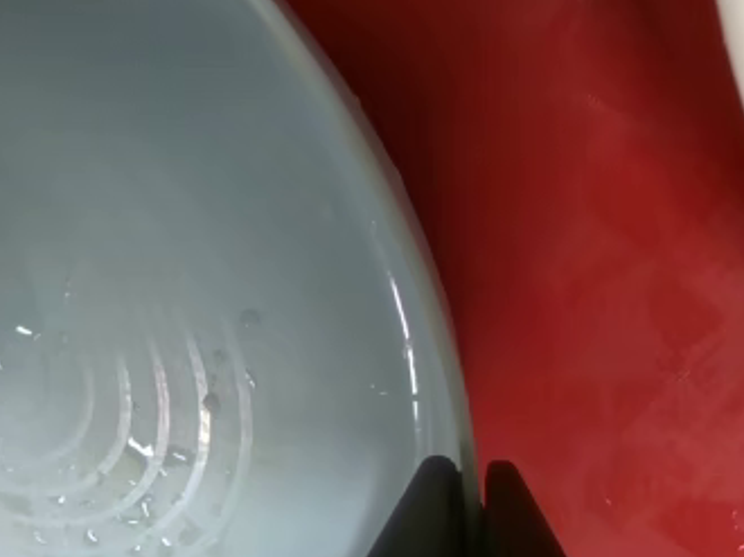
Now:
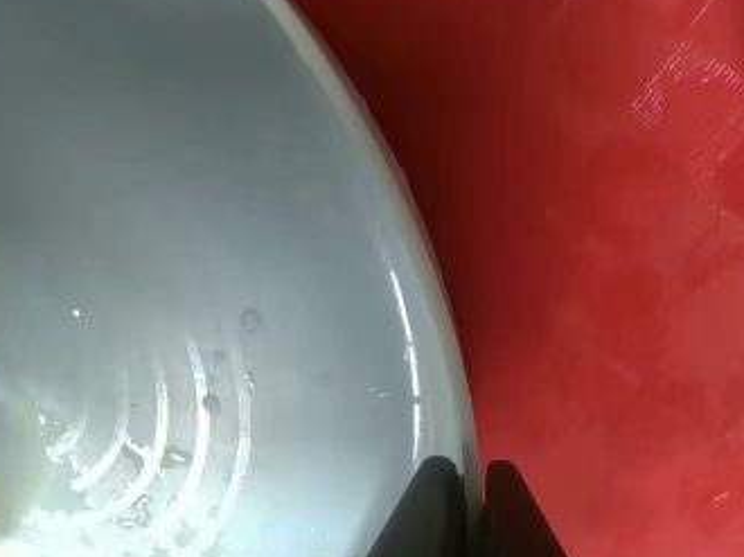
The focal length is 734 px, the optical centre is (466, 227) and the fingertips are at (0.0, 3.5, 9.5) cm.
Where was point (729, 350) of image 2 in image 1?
[616, 356]
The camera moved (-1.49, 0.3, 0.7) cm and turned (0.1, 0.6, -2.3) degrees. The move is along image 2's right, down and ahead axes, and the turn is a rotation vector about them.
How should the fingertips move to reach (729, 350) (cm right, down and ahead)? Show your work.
Match in image 1: (616, 356)
Lens distortion: small
Corrected for the turn = (616, 356) rotated by (-0.1, -0.6, 2.3) degrees = (603, 363)
Parallax in x = 603 - 729 = -126 px
Pixels from centre = 603 - 466 = 137 px
Depth = (focal length · move right - pixels from centre · move ahead) / parallax = (734 · (-1.49) - 137 · 0.7) / (-126) = (-1093.66 - 95.9) / (-126) = -1189.56 / (-126) = 9.4 cm
Right of the camera = (x - centre x) · depth / focal length = (729 - 466) · 9.4 / 734 = 3.4 cm
Down from the camera = (y - centre y) · depth / focal length = (350 - 227) · 9.4 / 734 = 1.6 cm
Offset = (right, down, depth) - fingertips = (3.4, 1.6, 9.4) - (0.0, 3.5, 9.5) = (3.4, -1.9, -0.1) cm
Between the fingers? maybe
